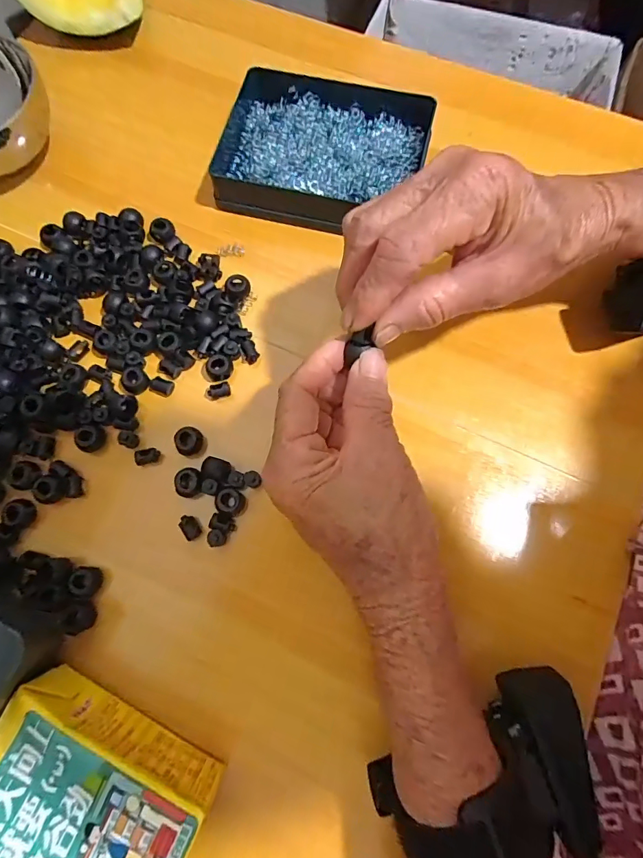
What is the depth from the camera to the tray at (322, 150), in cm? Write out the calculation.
Edges: (220, 137), (419, 170)
Physical span across the view: about 15.1 cm
Span in pixels = sqrt((419 - 220)^2 + (170 - 137)^2) = 202 px
Focal length: about 440 px
Depth = focal length * physical span / span in pixels = 440 * 15.1 / 202 = 32.9 cm
